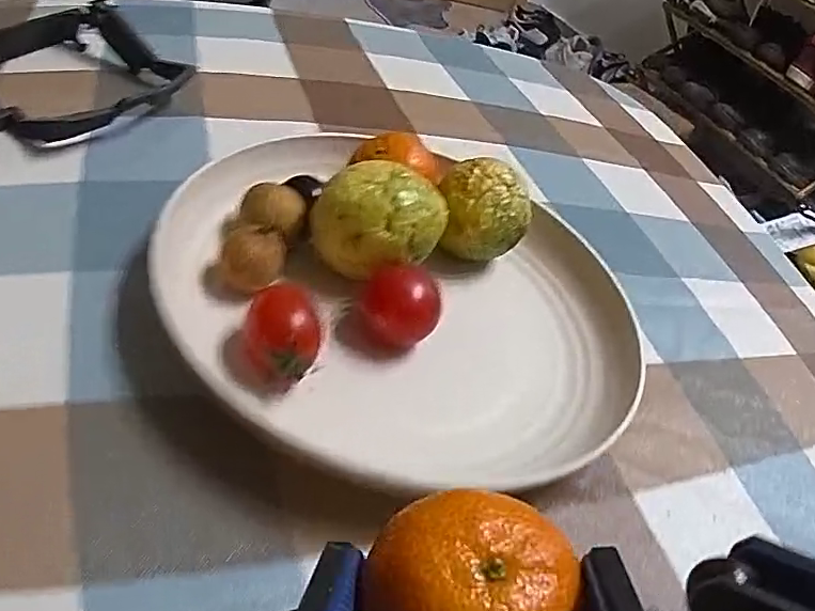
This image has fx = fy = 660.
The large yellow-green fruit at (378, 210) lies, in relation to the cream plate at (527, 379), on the left side of it in the image.
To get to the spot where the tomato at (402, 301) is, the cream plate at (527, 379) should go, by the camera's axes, 4.7 centimeters left, 2.7 centimeters up and 3.3 centimeters back.
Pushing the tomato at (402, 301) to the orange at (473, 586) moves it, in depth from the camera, closer
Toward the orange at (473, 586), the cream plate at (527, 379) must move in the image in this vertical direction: down.
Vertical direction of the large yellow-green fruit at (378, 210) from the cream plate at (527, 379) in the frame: up
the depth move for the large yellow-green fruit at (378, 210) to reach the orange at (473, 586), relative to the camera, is closer
